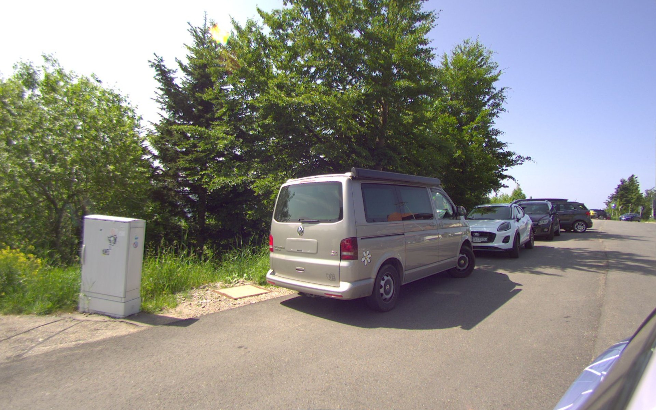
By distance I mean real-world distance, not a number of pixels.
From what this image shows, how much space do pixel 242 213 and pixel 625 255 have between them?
11.4m

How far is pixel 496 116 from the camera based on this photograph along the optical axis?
15.2 m

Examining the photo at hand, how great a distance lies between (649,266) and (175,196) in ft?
42.5

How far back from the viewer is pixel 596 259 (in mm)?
8934

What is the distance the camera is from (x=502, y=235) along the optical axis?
9.31 metres

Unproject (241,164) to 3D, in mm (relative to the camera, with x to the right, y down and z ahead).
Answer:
(-2425, -1043, 9952)

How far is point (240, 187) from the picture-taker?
11015 millimetres

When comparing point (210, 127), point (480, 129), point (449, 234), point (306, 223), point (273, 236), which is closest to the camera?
point (306, 223)

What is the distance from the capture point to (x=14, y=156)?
293 inches

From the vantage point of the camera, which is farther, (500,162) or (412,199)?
(500,162)

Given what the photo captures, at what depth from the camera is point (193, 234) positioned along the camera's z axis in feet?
41.6

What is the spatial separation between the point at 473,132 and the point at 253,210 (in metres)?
11.2

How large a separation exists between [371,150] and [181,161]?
5.69m

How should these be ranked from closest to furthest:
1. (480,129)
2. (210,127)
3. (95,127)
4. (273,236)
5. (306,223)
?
(306,223) < (273,236) < (95,127) < (210,127) < (480,129)

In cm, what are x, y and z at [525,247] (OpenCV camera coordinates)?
(693, 152, 1164)

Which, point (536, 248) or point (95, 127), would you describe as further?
point (536, 248)

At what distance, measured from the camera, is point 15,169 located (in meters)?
6.33

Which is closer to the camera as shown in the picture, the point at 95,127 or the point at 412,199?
the point at 412,199

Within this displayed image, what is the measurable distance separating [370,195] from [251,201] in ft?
20.7

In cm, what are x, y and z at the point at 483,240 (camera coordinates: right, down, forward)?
(447, 107, 951)

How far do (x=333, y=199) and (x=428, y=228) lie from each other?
2.20 metres

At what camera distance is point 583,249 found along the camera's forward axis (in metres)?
10.7

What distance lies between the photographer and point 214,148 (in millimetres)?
10582
